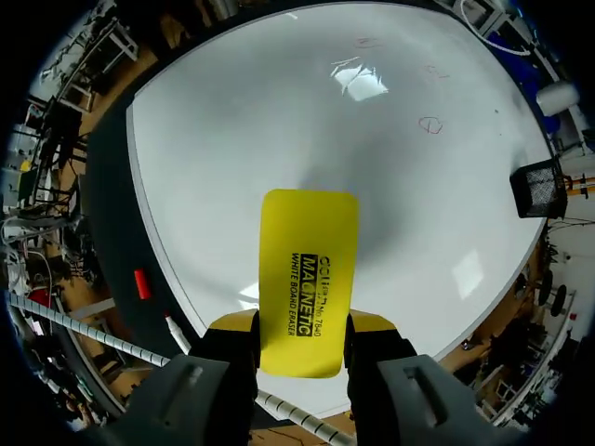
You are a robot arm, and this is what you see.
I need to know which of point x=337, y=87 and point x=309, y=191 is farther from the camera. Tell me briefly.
Point x=337, y=87 sits farther back.
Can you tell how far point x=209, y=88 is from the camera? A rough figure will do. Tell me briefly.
Estimated at 0.18 meters.
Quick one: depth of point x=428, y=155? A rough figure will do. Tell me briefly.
Depth: 0.17 meters.
